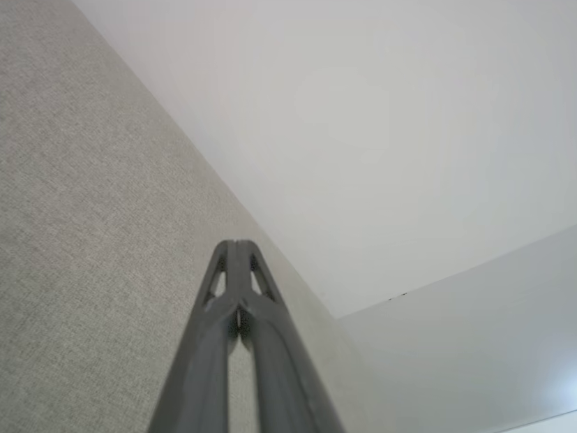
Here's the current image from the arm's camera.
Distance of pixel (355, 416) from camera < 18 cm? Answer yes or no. no
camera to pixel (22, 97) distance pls Roughly 20.4 cm.
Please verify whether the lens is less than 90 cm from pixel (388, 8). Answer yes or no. yes
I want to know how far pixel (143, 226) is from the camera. The depth is 25.3 cm.
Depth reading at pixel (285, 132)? Close to 61.3 cm.
